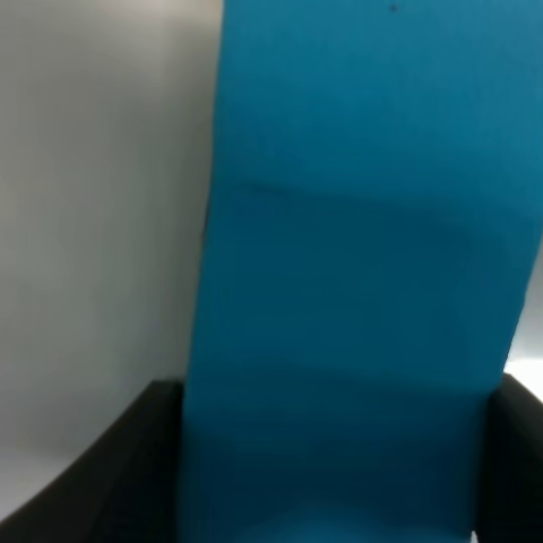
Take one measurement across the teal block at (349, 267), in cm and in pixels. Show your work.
Physical span ~ 5.0 cm
Opposite edges: (202, 253), (526, 286)
Apparent span = sqrt((526 - 202)**2 + (286 - 253)**2) = 326 px
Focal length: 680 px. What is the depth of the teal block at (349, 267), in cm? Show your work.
Depth = focal length * physical span / apparent span = 680 * 5.0 / 326 = 10.4 cm
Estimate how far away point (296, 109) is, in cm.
9.6
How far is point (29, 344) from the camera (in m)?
0.117
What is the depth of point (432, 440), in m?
0.112
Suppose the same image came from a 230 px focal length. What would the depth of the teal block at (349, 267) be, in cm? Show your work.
Depth = focal length * physical span / apparent span = 230 * 5.0 / 326 = 3.5 cm
